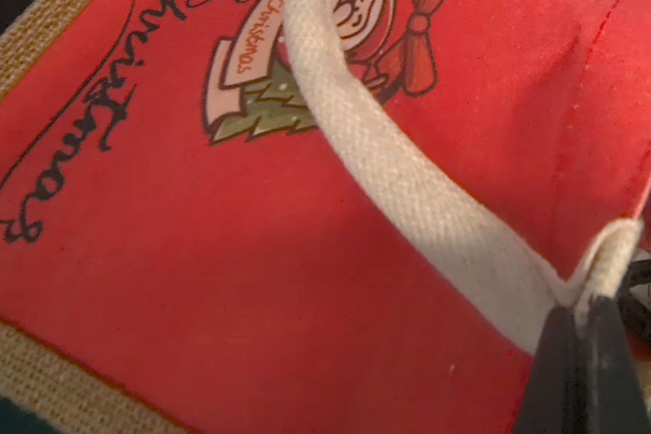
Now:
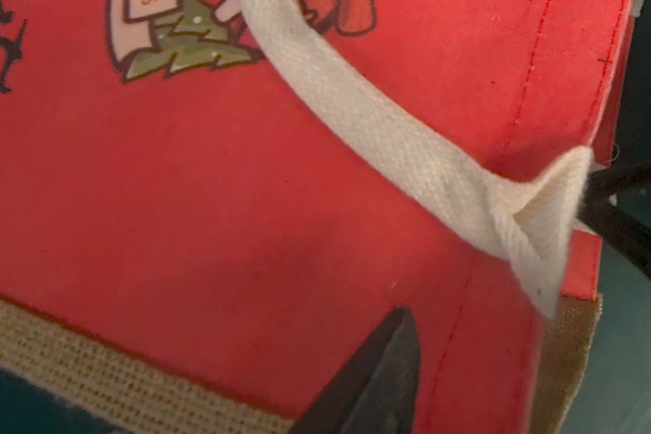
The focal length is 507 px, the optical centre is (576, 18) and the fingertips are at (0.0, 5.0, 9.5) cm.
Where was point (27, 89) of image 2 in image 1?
[125, 147]
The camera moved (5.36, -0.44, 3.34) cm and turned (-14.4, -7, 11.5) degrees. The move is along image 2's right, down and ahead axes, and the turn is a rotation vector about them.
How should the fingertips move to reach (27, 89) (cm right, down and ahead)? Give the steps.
In image 1: (125, 147)
Lens distortion: small
Corrected for the turn = (125, 147) rotated by (14.4, 7, -11.5) degrees = (260, 82)
Parallax in x = 260 - 27 = 233 px
Pixels from centre = 260 - 576 = -316 px
Depth = (focal length * move right - pixels from centre * move ahead) / parallax = (507 * 5.36 - (-316) * 3.34) / 233 = (2717.52 - (-1055.44)) / 233 = 3772.96 / 233 = 16.2 cm
Right of the camera ~ -17.6 cm
Down from the camera ~ 2.0 cm
Offset = (right, down, depth) - fingertips = (-17.6, 2.0, 16.2) - (0.0, 5.0, 9.5) = (-17.6, -3.0, 6.7) cm
If I closed now, would that point be between the fingertips? no
